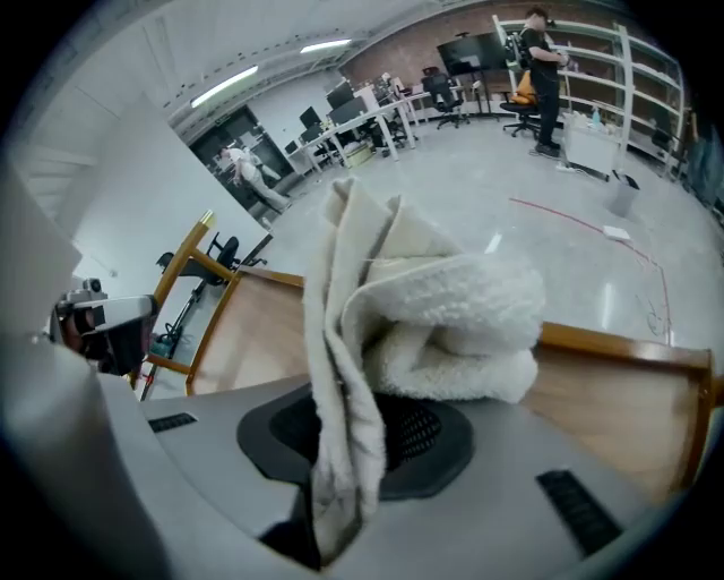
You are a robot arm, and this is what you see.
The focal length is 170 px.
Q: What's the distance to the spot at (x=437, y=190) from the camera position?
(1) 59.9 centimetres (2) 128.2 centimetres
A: (2) 128.2 centimetres
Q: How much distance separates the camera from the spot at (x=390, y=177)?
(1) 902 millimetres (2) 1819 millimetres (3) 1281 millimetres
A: (2) 1819 millimetres
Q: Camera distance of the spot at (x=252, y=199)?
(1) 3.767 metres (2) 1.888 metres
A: (1) 3.767 metres
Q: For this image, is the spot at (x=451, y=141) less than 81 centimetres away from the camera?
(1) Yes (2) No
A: (2) No
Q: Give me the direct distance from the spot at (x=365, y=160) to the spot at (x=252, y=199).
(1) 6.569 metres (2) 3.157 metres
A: (2) 3.157 metres
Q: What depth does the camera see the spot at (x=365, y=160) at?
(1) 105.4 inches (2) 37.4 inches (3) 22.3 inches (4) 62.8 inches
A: (1) 105.4 inches
